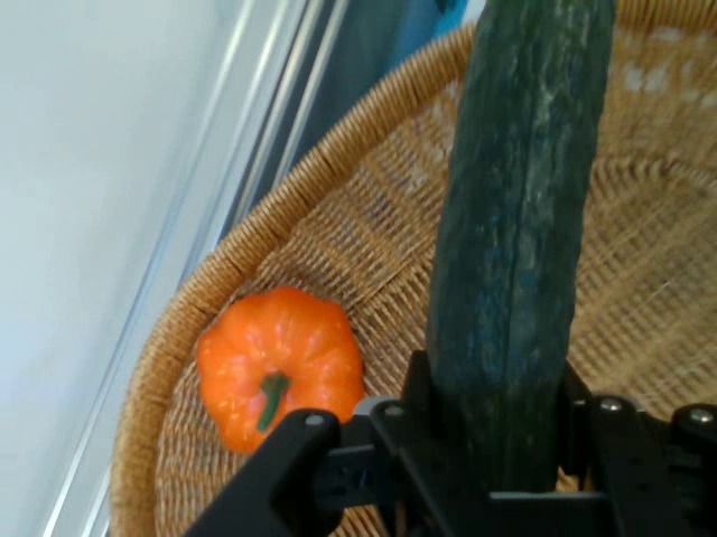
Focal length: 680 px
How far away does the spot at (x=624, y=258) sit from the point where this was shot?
31.0 centimetres.
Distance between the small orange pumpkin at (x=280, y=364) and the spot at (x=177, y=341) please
5.6 centimetres.
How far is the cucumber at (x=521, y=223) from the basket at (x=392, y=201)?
20.2 centimetres.
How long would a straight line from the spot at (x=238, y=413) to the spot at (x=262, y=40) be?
28.7 centimetres.
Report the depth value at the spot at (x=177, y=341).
32.8 centimetres.
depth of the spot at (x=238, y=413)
30.6 centimetres.
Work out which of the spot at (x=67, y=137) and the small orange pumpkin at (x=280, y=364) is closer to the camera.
The small orange pumpkin at (x=280, y=364).
